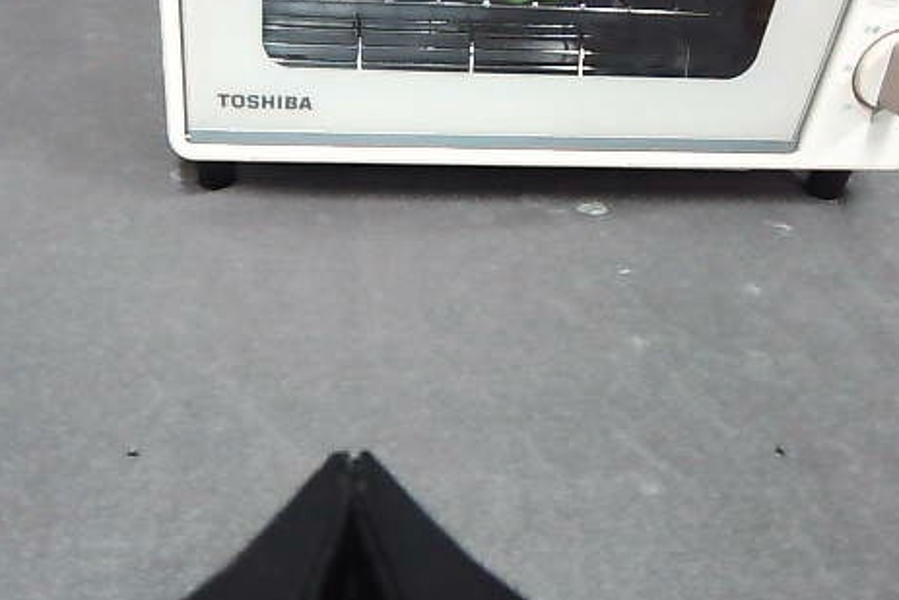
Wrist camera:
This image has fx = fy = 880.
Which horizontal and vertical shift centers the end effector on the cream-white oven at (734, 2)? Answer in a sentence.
To aim the arm at the cream-white oven, jog it 16.7 centimeters right and 5.9 centimeters up.

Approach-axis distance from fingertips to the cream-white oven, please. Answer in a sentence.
Looking down the gripper's axis, the fingertips are behind the cream-white oven by 30.4 centimeters.

